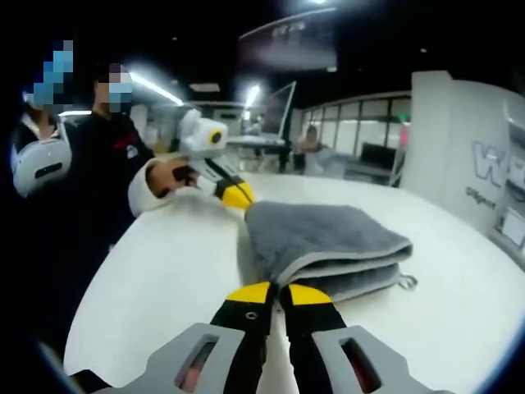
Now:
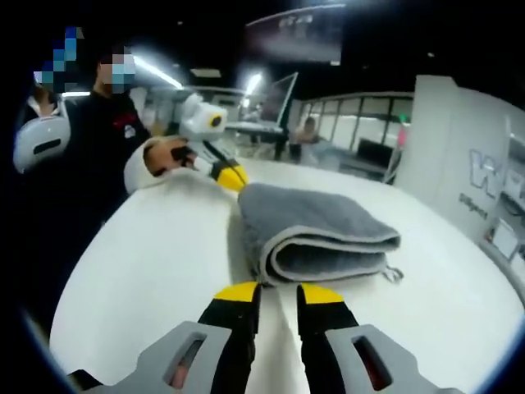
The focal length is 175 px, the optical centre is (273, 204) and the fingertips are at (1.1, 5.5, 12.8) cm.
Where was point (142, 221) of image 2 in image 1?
[149, 244]
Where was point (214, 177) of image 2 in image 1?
[219, 196]
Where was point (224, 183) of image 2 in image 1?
[229, 202]
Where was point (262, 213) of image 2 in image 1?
[271, 233]
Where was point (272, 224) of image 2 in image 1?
[283, 245]
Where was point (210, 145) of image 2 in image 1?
[212, 163]
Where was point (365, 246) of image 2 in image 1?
[379, 260]
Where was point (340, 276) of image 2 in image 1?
[356, 294]
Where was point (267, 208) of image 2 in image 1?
[276, 228]
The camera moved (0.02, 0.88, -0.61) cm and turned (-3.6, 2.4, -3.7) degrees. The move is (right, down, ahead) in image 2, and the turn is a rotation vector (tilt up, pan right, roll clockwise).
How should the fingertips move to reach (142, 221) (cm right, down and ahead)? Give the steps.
Same point in image 1: (149, 244)
Lens distortion: too large to triangulate
Depth ≈ 18.9 cm
Right of the camera ≈ -17.9 cm
Down from the camera ≈ 2.3 cm
From the fingertips = (right, down, depth) - fingertips = (-17.9, 2.3, 18.9) - (1.1, 5.5, 12.8) = (-19.0, -3.2, 6.1) cm
Between the fingers? no
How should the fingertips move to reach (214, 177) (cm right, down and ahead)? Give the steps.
Same point in image 1: (219, 196)
Lens distortion: small
Corrected for the turn = (219, 196) rotated by (3.6, -2.4, 3.7) degrees = (212, 181)
Disparity in y = 181 - 177 = 4 px, too small to triangulate
Depth ≈ 27.4 cm
Right of the camera ≈ -9.7 cm
Down from the camera ≈ -4.4 cm
From the fingertips = (right, down, depth) - fingertips = (-9.7, -4.4, 27.4) - (1.1, 5.5, 12.8) = (-10.8, -9.9, 14.6) cm
Between the fingers? no
